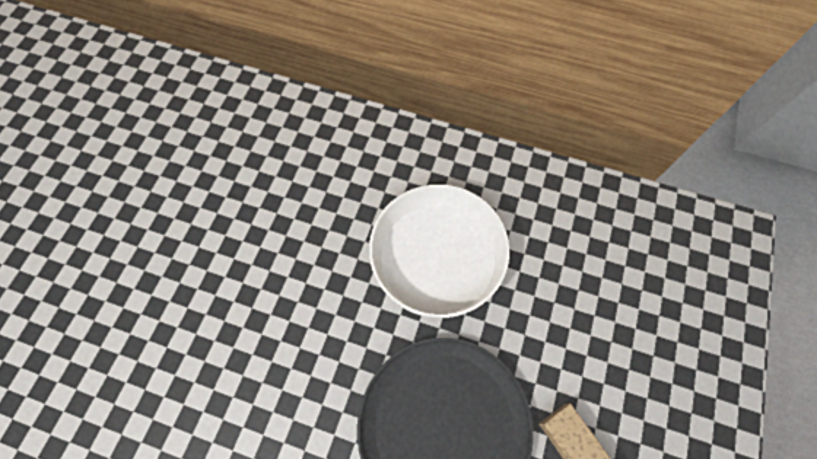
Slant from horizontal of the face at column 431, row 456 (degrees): 0
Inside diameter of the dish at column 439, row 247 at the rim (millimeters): 117
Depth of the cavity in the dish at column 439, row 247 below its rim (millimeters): 29
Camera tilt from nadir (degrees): 21
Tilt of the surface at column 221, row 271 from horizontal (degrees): 0
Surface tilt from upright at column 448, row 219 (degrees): 90
